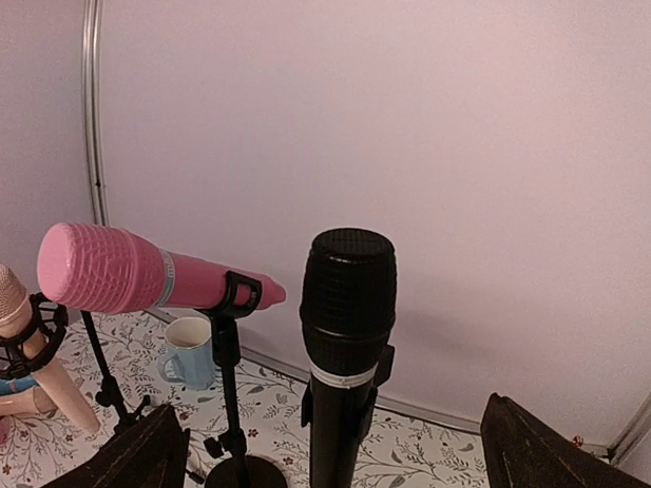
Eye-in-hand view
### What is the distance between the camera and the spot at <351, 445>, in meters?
0.194 meters

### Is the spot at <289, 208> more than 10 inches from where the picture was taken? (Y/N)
Y

